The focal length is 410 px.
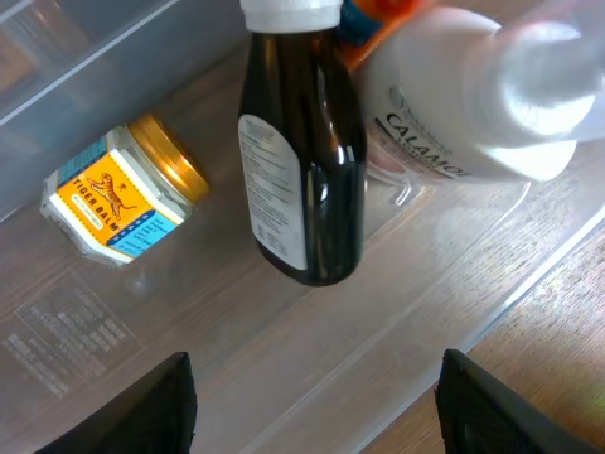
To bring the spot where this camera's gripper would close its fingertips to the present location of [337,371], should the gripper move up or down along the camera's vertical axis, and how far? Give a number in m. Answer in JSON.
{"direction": "down", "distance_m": 0.041}

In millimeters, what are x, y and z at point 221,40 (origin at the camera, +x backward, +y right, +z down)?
(-183, -36, -83)

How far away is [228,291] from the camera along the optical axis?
20.0cm

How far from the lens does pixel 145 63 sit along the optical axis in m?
0.153

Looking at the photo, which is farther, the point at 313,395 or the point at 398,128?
the point at 313,395

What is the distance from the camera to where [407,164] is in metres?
0.131

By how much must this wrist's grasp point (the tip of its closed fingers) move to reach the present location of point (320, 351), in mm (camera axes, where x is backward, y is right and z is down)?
(-115, 6, 30)

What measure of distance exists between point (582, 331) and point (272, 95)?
0.237 metres

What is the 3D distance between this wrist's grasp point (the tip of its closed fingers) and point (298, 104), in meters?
0.070

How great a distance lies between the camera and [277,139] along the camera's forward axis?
11.7cm

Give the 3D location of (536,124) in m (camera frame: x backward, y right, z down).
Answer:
(-0.085, 0.050, -0.022)

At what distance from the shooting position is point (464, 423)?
0.256ft

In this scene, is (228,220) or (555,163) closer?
(555,163)

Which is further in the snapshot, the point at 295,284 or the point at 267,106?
the point at 295,284

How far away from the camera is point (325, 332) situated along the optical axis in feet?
0.687

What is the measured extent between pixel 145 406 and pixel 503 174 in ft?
0.309

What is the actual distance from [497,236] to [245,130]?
0.533 ft

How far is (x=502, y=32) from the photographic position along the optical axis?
0.287ft

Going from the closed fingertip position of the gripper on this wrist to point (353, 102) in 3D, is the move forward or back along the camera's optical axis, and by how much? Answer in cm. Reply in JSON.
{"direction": "forward", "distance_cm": 2.5}

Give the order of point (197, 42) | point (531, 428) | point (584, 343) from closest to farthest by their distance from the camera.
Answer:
point (531, 428) < point (197, 42) < point (584, 343)

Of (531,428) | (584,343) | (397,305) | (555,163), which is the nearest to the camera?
(531,428)

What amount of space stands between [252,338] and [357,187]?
108mm

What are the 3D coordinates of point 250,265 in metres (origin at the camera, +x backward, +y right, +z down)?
(-0.201, -0.025, 0.019)

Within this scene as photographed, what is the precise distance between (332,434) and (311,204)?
0.477ft

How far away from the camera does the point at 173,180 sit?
151 millimetres

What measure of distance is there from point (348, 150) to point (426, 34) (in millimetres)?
37

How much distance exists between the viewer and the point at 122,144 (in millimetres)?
146
